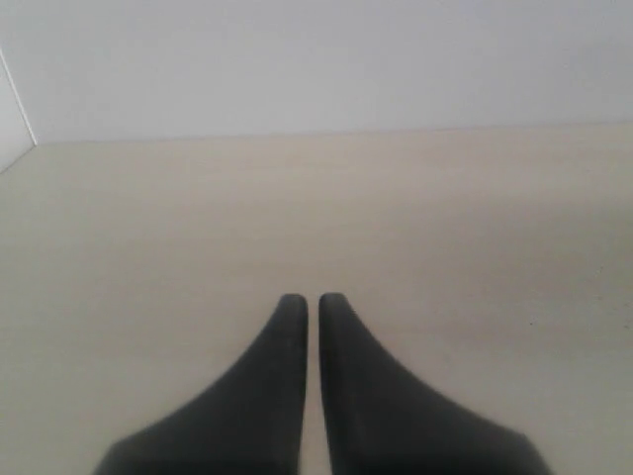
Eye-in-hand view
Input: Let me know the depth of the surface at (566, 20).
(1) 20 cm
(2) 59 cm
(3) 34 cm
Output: (2)
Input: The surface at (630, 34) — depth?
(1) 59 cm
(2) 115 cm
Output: (1)
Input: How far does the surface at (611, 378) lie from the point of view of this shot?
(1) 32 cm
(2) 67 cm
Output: (1)
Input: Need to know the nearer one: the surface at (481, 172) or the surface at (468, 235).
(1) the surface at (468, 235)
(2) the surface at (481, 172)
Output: (1)
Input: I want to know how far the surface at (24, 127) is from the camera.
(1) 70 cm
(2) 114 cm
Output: (1)
